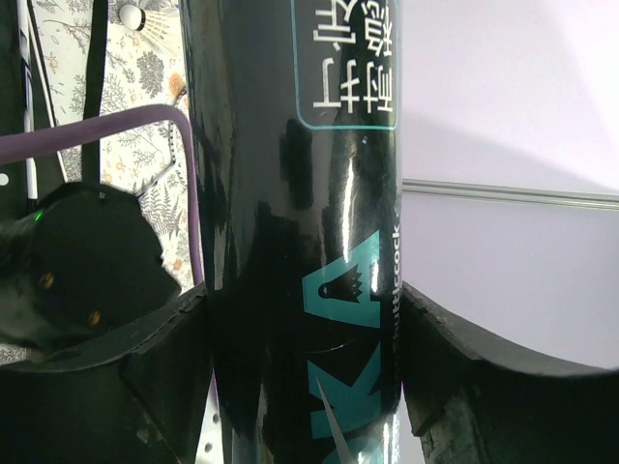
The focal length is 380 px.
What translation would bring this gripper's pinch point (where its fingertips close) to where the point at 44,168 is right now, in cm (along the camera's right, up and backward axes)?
(-26.4, 8.6, -22.2)

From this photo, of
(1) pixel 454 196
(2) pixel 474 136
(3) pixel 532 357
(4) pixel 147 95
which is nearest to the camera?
(3) pixel 532 357

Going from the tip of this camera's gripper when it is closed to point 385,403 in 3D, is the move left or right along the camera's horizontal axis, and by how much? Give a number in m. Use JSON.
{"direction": "right", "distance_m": 0.024}

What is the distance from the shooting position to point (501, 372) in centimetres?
6.0

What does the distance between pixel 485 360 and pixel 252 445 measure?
0.238 ft

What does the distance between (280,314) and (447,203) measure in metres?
1.003

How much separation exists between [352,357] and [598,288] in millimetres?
1027

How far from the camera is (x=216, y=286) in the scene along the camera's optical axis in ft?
0.353

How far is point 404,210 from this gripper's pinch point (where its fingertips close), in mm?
935

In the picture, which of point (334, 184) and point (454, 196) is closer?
point (334, 184)

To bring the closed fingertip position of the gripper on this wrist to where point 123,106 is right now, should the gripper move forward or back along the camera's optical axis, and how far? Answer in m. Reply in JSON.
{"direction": "forward", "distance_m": 0.339}

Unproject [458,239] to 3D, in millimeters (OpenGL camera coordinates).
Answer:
(391, -10, -994)

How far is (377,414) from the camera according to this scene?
0.111 metres

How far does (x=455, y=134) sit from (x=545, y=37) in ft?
0.892

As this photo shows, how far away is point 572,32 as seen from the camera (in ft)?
1.855

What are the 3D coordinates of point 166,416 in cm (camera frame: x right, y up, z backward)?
(-3.3, -4.2, -8.7)

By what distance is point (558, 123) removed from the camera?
734 mm

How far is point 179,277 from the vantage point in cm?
65.5

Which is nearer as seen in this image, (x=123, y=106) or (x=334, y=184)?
(x=334, y=184)

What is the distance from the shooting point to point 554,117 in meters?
0.724

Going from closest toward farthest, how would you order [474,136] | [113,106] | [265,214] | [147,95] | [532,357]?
[532,357] < [265,214] < [113,106] < [147,95] < [474,136]

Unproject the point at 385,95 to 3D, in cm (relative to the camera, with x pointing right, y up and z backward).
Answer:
(2.0, 3.8, -10.1)

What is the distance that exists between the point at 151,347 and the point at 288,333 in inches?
1.36

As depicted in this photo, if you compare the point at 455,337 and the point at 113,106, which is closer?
the point at 455,337

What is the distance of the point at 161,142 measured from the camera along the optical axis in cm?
56.7

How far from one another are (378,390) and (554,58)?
2.336 ft

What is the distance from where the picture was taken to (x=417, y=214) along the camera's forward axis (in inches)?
40.63
